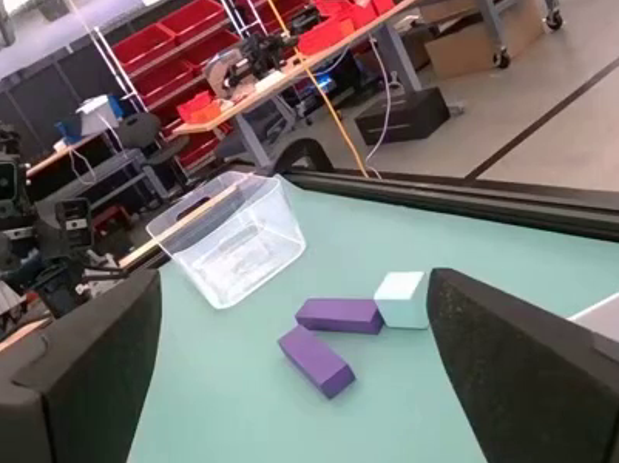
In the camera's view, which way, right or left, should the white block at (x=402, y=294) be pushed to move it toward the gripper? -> Left
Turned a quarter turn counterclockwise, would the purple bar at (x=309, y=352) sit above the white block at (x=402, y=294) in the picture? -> No
